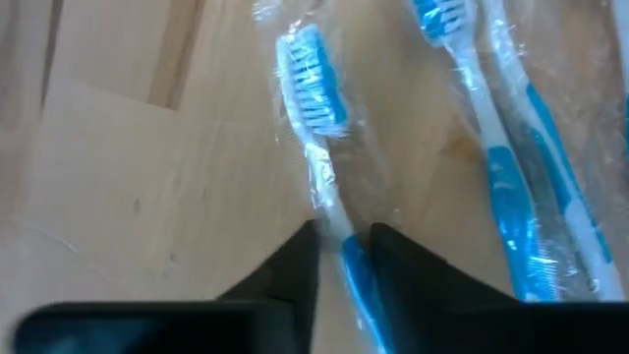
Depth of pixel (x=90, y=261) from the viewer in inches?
4.1
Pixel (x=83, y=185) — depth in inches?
4.0
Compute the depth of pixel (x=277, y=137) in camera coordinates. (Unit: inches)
3.7
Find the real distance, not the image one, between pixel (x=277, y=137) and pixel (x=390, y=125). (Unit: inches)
1.3
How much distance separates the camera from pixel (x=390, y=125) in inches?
3.6
